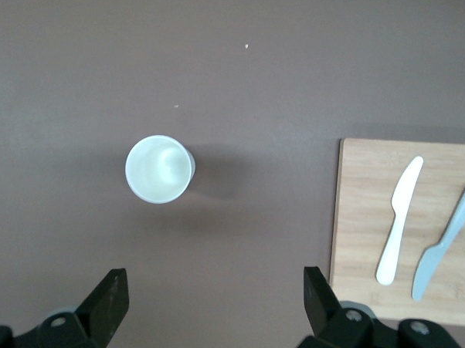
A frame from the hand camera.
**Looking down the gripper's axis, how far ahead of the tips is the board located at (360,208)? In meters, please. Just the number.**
0.23

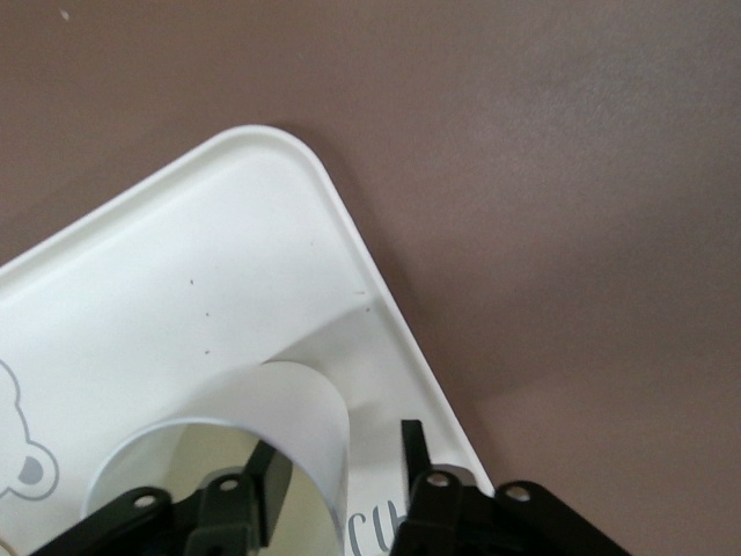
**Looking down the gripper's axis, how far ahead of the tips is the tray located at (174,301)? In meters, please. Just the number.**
0.05

